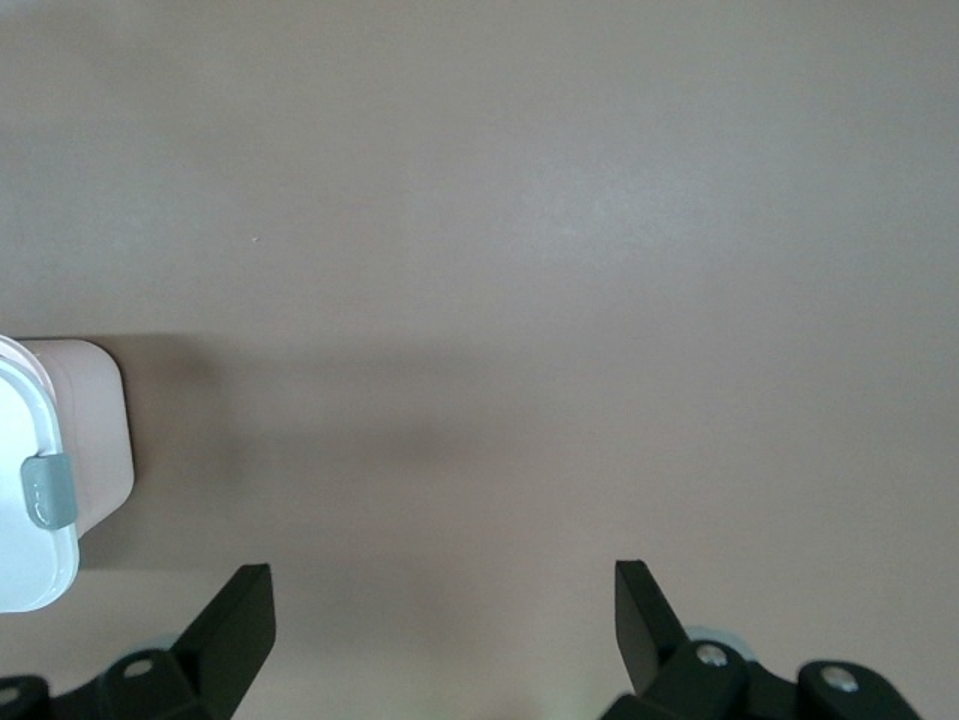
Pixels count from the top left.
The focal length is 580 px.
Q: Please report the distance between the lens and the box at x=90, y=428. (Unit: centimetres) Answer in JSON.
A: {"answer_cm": 55.8}
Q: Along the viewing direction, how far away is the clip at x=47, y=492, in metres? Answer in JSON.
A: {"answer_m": 0.488}
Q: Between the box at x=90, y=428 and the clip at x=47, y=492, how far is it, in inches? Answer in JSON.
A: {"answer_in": 3.3}
